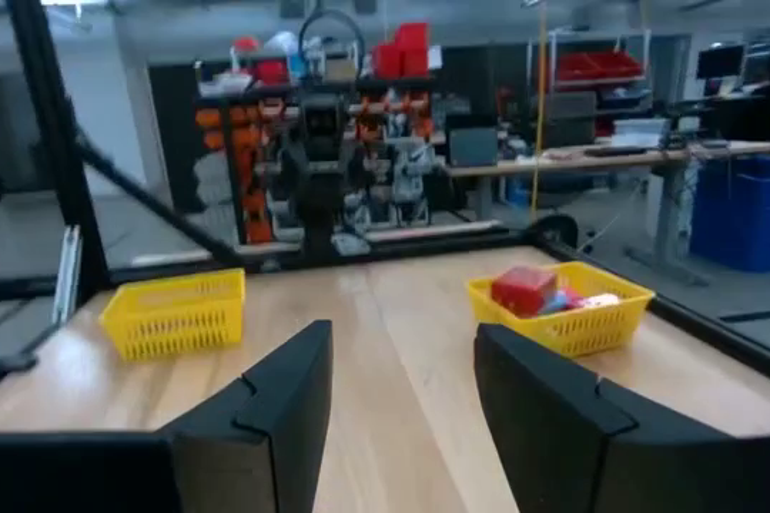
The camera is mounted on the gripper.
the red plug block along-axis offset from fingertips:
31 cm.
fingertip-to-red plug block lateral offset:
Right by 15 cm.
